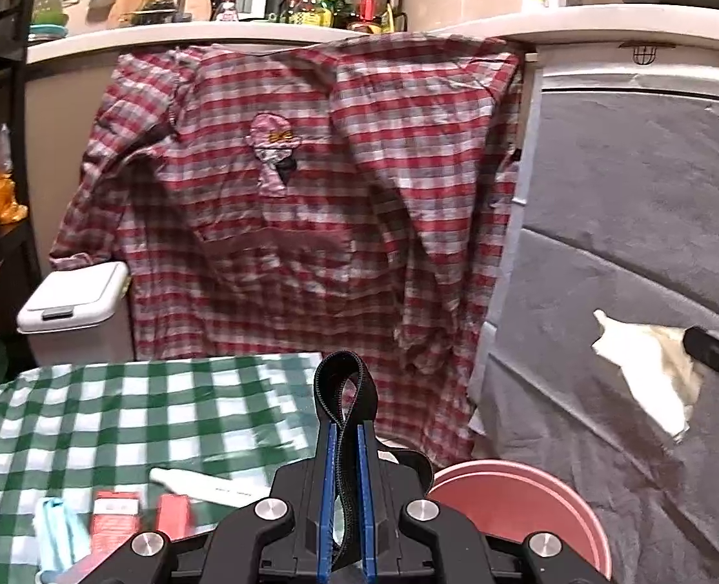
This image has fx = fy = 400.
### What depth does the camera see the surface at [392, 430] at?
0.811 m

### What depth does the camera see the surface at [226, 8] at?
0.995 m

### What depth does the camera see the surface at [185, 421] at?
0.398 m

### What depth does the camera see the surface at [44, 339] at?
0.518 m

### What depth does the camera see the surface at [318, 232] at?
0.688 m

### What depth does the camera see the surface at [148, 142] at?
0.636 m

